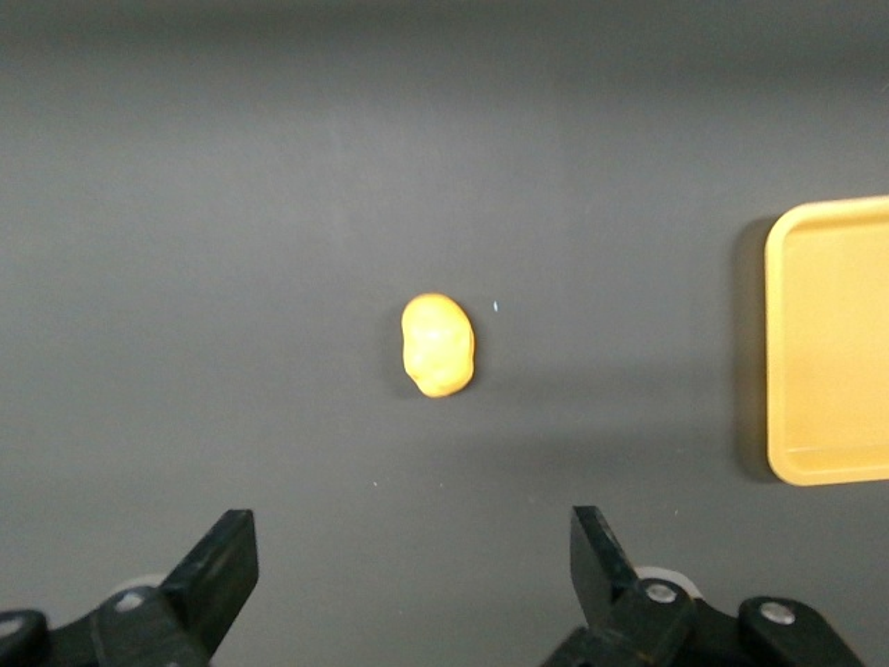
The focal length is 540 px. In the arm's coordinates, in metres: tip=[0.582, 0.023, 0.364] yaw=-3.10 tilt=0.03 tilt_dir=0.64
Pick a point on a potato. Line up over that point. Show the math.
Potato: at (438, 346)
Where the gripper would land: (447, 370)
Offset right in the image ≈ -0.007 m
Offset up in the image ≈ 0.022 m
Image right, in the arm's axes = (cos(yaw), sin(yaw)) = (cos(-3.10), sin(-3.10)) = (-0.999, -0.042)
Image up, in the arm's axes = (-sin(yaw), cos(yaw)) = (0.042, -0.999)
Move = offset right · image right + offset up · image up = -0.007 · (-0.999, -0.042) + 0.022 · (0.042, -0.999) = (0.008, -0.022) m
New position = tip + move = (0.582, 0.023) + (0.008, -0.022) = (0.590, 0.001) m
Length of the move = √(0.008² + (-0.022)²) = 0.023 m
Already lined up (within 0.02 m)? 0.023 ≥ 0.02, so no
